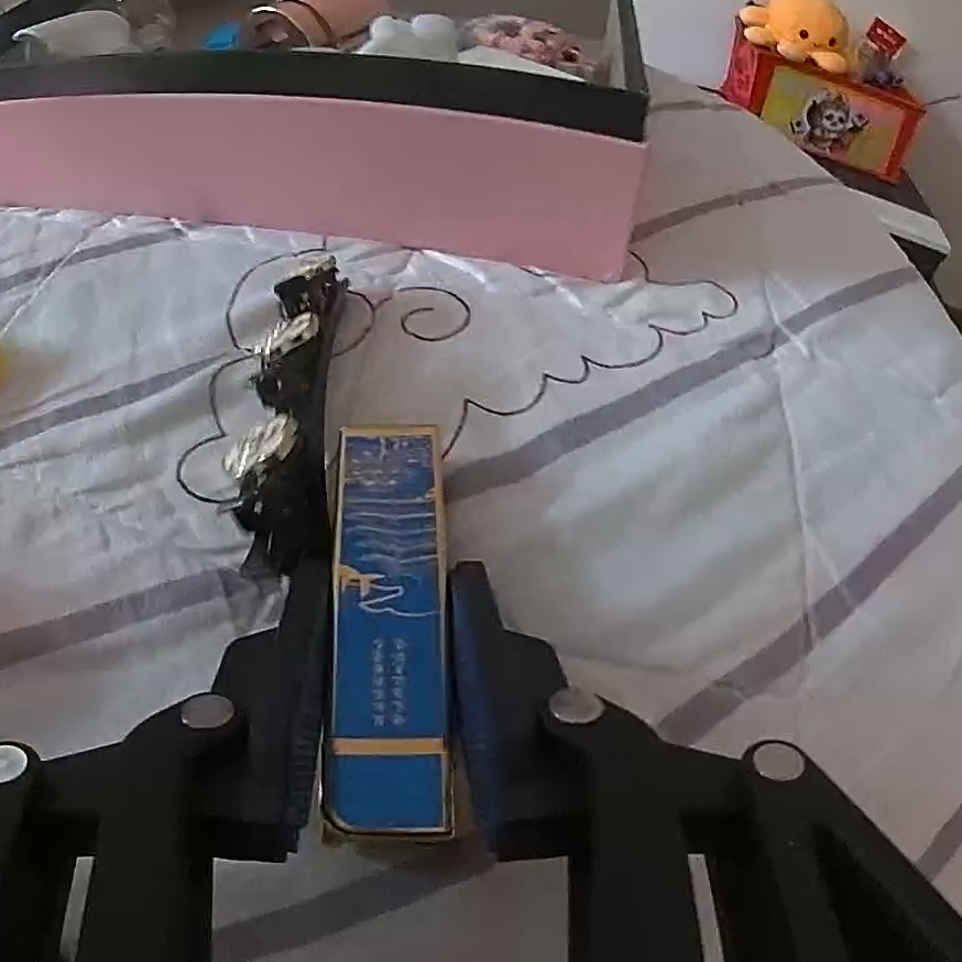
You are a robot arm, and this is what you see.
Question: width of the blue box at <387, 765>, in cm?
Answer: 1.7 cm

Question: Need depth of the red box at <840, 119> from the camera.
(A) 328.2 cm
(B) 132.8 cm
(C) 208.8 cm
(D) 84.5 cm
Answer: D

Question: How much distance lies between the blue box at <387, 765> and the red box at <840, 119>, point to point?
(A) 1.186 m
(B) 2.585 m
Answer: A

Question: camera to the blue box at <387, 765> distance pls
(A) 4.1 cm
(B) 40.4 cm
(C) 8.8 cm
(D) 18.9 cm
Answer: C

